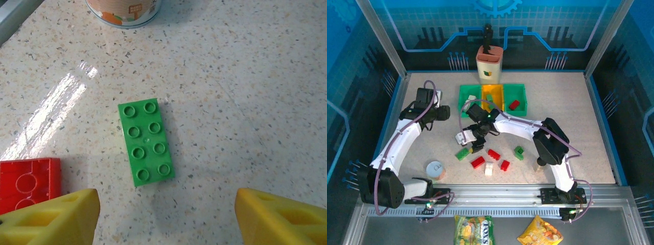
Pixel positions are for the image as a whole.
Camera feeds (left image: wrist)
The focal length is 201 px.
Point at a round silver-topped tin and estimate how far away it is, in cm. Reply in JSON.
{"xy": [123, 10], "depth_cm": 16.5}
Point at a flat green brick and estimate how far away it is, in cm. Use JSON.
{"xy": [147, 141], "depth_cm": 15.1}
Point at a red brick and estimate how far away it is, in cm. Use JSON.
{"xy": [25, 184], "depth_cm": 13.2}
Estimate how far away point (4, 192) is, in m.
0.129
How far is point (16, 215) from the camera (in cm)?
6.6
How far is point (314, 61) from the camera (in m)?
0.221
